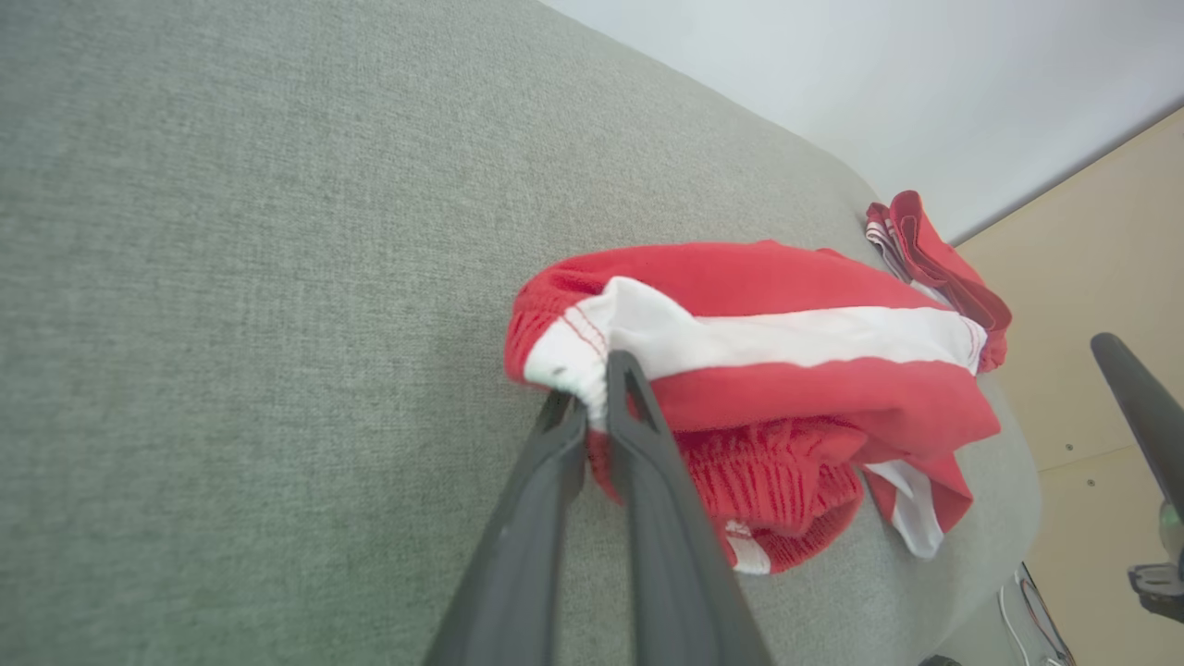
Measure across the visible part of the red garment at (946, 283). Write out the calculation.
True size ≈ 17.2 cm
Opposite edges: (886, 206), (1005, 357)
Size in pixels = √((1005 - 886)² + (357 - 206)²) = 192 px
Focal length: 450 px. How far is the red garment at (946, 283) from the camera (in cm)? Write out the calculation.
Depth = focal length · true size / size in pixels = 450 · 17.2 / 192 = 40.3 cm
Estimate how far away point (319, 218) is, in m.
0.140
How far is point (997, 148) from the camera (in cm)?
88.3
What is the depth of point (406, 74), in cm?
19.0
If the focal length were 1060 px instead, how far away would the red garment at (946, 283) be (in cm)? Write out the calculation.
Depth = focal length · true size / size in pixels = 1060 · 17.2 / 192 = 95.0 cm
